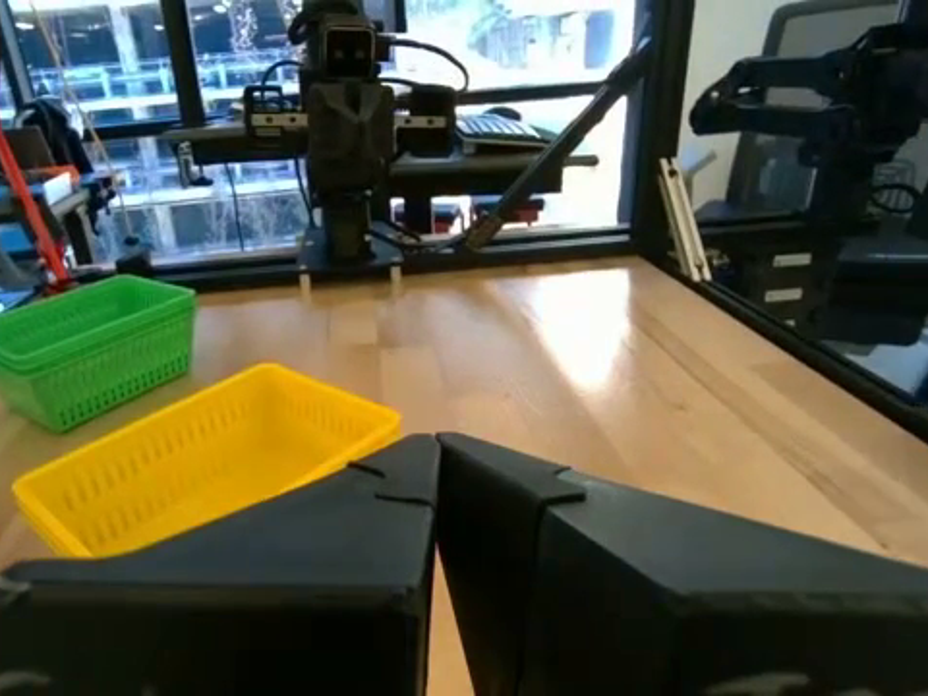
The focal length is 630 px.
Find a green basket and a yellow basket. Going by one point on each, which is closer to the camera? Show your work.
Green basket: pixel (78, 350), depth ≈ 46.2 cm
Yellow basket: pixel (267, 432), depth ≈ 38.8 cm
Depths: 38.8 < 46.2
Closer to the camera: yellow basket
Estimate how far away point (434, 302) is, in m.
0.68
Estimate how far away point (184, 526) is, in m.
0.34
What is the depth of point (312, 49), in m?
0.57
